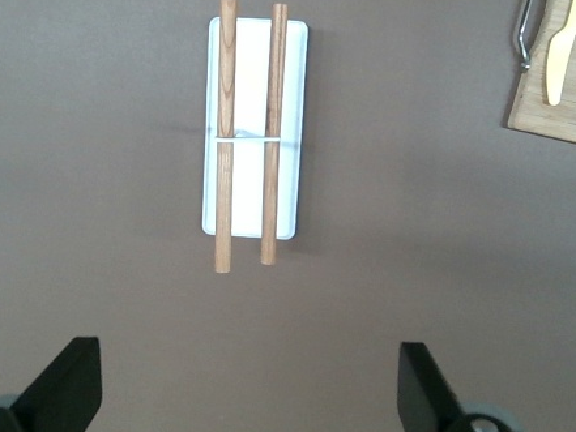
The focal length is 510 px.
Quick one: depth of the tray at 297,122, in centimetres? Leave out the unit. 55.4
quick one: wrist camera frame, up or down for the fingers to point at the tray at 297,122 up
Estimate the left/right move needed to align the gripper with the tray at 297,122. In centimetres, please. Leave out the unit. Positive means right. 2.6
